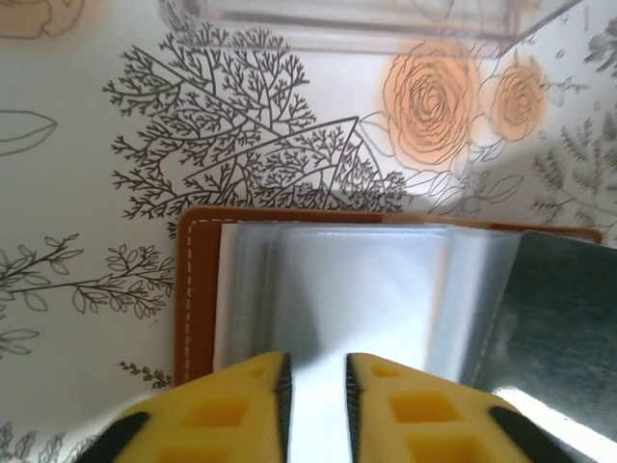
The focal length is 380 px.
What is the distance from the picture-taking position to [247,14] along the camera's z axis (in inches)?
3.34

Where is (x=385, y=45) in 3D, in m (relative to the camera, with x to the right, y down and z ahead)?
(0.020, -0.052, 0.104)

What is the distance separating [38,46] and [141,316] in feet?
0.194

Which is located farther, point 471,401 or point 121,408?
point 121,408

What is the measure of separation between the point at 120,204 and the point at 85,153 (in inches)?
0.48

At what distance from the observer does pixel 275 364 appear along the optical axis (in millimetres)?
82

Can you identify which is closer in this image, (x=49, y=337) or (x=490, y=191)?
(x=49, y=337)

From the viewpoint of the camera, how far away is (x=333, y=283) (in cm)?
10.2

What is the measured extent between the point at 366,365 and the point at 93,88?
0.264ft

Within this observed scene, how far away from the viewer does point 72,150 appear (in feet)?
0.248

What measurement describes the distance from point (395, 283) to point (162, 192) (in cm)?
6.9

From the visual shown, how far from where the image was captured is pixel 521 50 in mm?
130

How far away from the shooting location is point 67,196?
77mm

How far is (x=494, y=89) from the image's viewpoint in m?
0.128

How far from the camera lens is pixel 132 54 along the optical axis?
7.7cm

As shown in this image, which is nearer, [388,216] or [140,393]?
[140,393]

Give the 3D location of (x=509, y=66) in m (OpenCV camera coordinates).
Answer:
(0.069, -0.058, 0.129)
